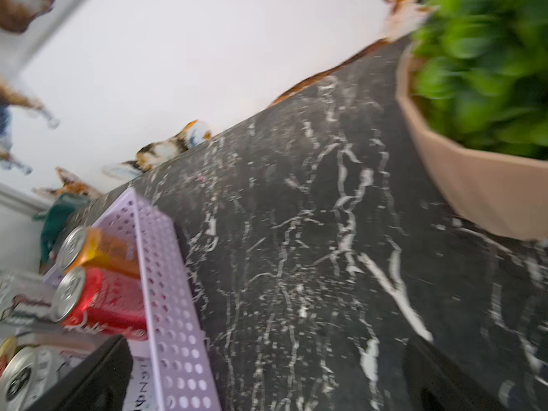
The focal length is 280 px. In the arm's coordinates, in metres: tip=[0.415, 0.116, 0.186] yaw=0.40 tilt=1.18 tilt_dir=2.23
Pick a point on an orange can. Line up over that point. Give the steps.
Orange can: at (90, 247)
Spot straight below the gripper: (384, 385)
Error right in the image ~ -0.292 m
Error up in the image ~ 0.132 m
Image right, in the arm's axes = (cos(yaw), sin(yaw)) = (cos(0.40), sin(0.40)) = (0.921, 0.389)
Image up, in the arm's axes = (-sin(yaw), cos(yaw)) = (-0.389, 0.921)
Move = error right * image right + error up * image up = -0.292 * (0.921, 0.389) + 0.132 * (-0.389, 0.921) = (-0.320, 0.008) m
New position = tip + move = (0.415, 0.116) + (-0.320, 0.008) = (0.095, 0.124) m
Length of the move = sqrt((-0.320)**2 + 0.008**2) = 0.320 m
Lined up already (within 0.02 m)? 0.320 >= 0.02, so no
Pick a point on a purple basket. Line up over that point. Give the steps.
Purple basket: at (189, 406)
Spot straight below the gripper: (384, 385)
Error right in the image ~ -0.159 m
Error up in the image ~ -0.013 m
Image right, in the arm's axes = (cos(yaw), sin(yaw)) = (cos(0.40), sin(0.40)) = (0.921, 0.389)
Image up, in the arm's axes = (-sin(yaw), cos(yaw)) = (-0.389, 0.921)
Move = error right * image right + error up * image up = -0.159 * (0.921, 0.389) + (-0.013) * (-0.389, 0.921) = (-0.141, -0.074) m
New position = tip + move = (0.415, 0.116) + (-0.141, -0.074) = (0.274, 0.042) m
Length of the move = sqrt((-0.141)**2 + (-0.074)**2) = 0.159 m
Lined up already (within 0.02 m)? 0.159 >= 0.02, so no
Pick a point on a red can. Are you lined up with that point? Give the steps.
Red can: at (98, 299)
Spot straight below the gripper: (384, 385)
Error right in the image ~ -0.255 m
Error up in the image ~ 0.072 m
Image right, in the arm's axes = (cos(yaw), sin(yaw)) = (cos(0.40), sin(0.40)) = (0.921, 0.389)
Image up, in the arm's axes = (-sin(yaw), cos(yaw)) = (-0.389, 0.921)
Move = error right * image right + error up * image up = -0.255 * (0.921, 0.389) + 0.072 * (-0.389, 0.921) = (-0.263, -0.033) m
New position = tip + move = (0.415, 0.116) + (-0.263, -0.033) = (0.152, 0.083) m
Length of the move = sqrt((-0.263)**2 + (-0.033)**2) = 0.265 m
Lined up (within 0.02 m)? 0.265 >= 0.02, so no
